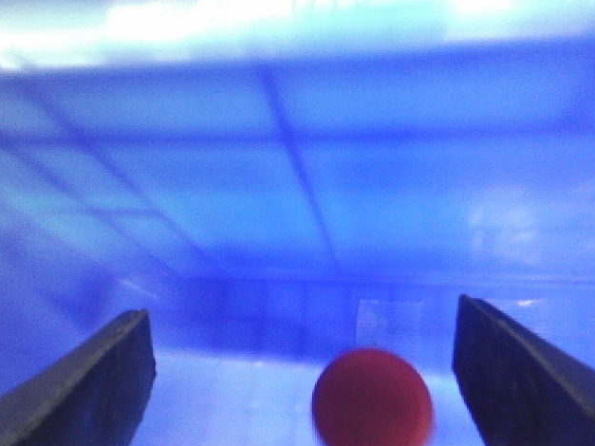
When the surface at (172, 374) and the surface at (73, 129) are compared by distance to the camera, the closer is the surface at (73, 129).
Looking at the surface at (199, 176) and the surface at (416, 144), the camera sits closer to the surface at (416, 144).
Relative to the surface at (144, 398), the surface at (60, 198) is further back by 6 centimeters.
